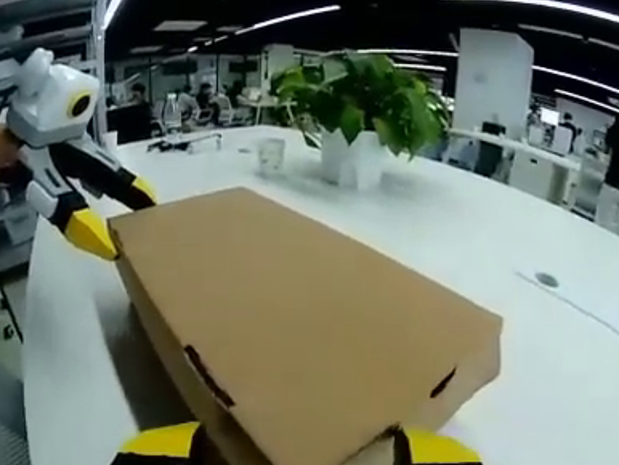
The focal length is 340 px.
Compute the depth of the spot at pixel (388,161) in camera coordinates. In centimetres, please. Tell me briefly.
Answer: 105.8 cm or so.
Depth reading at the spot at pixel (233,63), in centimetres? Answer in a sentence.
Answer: The depth is 605.6 cm.
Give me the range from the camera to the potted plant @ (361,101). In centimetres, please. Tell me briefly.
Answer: 60.4 cm, roughly.
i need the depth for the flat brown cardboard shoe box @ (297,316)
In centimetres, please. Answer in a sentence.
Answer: Its depth is about 14.8 cm.
